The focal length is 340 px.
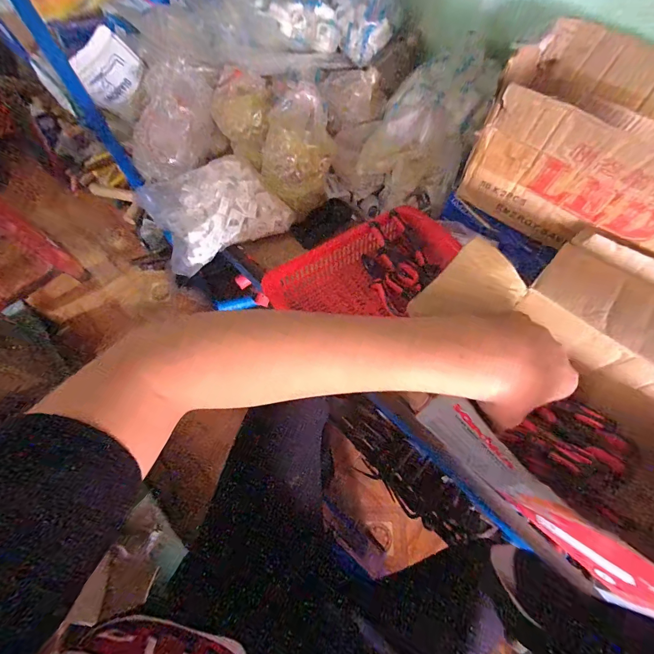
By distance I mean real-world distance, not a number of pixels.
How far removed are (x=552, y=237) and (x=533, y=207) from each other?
49mm

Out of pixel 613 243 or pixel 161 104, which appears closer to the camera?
pixel 613 243

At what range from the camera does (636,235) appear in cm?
38.3

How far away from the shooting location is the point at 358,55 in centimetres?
58.1

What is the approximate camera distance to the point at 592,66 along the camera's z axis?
402mm

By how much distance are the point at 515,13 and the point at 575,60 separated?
0.116 meters

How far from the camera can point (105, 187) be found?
143.5 centimetres

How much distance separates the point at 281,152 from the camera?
0.546m

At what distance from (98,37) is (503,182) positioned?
0.653 m

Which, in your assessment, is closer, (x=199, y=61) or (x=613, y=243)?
(x=613, y=243)

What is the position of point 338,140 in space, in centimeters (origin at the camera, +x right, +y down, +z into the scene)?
(2.1, -33.7, 62.0)

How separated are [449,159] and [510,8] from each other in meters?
0.185

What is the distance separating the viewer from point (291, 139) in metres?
0.528

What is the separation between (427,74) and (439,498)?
0.907 meters

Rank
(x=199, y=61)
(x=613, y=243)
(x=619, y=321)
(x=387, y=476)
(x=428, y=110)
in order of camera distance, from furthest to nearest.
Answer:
(x=387, y=476) > (x=199, y=61) > (x=428, y=110) > (x=613, y=243) > (x=619, y=321)

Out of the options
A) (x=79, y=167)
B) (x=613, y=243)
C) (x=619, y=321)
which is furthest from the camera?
(x=79, y=167)

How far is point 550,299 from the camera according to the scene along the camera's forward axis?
1.090 ft

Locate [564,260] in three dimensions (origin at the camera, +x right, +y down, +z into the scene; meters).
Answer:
(0.251, -0.070, 0.363)

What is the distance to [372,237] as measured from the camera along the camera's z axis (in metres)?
0.551

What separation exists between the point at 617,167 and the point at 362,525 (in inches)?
40.69

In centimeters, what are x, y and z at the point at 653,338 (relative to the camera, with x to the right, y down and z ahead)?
(30.0, 1.0, 31.6)

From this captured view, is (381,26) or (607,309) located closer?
(607,309)

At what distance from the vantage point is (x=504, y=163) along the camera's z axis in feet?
1.335
